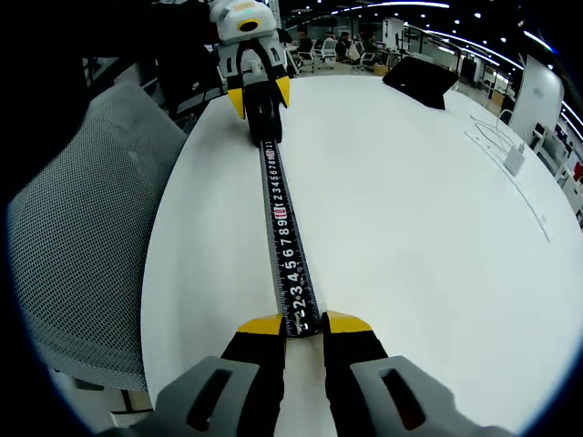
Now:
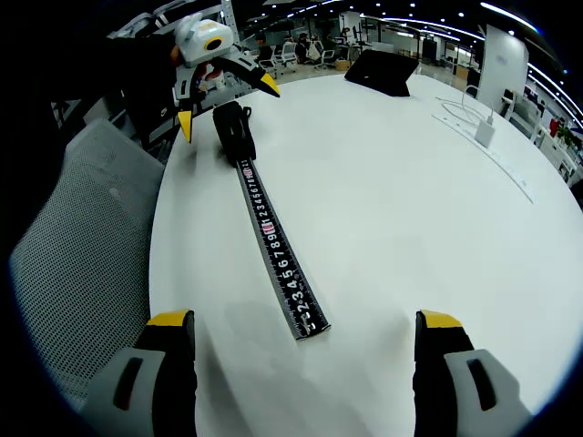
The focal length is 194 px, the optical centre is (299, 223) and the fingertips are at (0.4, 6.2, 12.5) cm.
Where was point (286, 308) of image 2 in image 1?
[281, 301]
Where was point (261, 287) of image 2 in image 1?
[260, 273]
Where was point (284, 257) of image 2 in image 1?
[291, 246]
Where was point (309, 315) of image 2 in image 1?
[304, 314]
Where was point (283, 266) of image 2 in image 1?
[288, 255]
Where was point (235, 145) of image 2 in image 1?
[262, 124]
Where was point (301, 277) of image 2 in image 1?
[305, 271]
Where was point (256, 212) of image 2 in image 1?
[271, 194]
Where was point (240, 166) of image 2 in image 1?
[264, 146]
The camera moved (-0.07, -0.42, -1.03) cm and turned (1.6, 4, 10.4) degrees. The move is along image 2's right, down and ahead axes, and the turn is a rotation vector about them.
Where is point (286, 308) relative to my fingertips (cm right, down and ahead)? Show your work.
Same point in image 1: (281, 301)
Lens distortion: small
Corrected for the turn = (281, 301) rotated by (-1.6, -4, -10.4) degrees = (282, 311)
Shift in x = 282 − 286 = -4 px, too small to triangulate
Depth by eye ≈ 13.2 cm
Right of the camera ≈ -1.0 cm
Down from the camera ≈ 6.2 cm
Offset = (right, down, depth) − fingertips = (-1.0, 6.2, 13.2) − (0.4, 6.2, 12.5) = (-1.4, 0.0, 0.7) cm
Between the fingers? maybe
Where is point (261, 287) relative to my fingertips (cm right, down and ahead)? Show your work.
Same point in image 1: (260, 273)
Lens distortion: small
Corrected for the turn = (260, 273) rotated by (-1.6, -4, -10.4) degrees = (256, 287)
Shift in x = 256 − 261 = -5 px, too small to triangulate
Depth by eye ≈ 15.7 cm
Right of the camera ≈ -3.2 cm
Down from the camera ≈ 5.4 cm
Offset = (right, down, depth) − fingertips = (-3.2, 5.4, 15.7) − (0.4, 6.2, 12.5) = (-3.6, -0.8, 3.2) cm
Between the fingers? no
